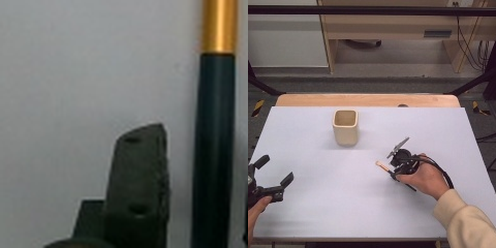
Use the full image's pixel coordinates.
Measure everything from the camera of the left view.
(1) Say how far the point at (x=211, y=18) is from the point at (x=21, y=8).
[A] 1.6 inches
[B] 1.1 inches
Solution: [A]
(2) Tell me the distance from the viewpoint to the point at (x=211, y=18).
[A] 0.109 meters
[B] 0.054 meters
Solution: [A]
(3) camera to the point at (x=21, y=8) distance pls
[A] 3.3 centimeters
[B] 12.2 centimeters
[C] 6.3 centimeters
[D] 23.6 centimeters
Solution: [B]
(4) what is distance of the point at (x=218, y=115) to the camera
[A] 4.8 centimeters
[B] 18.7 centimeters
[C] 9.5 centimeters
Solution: [C]
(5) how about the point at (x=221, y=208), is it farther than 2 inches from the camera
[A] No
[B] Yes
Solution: [B]
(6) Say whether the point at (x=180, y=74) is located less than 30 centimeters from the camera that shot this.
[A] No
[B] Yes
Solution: [B]
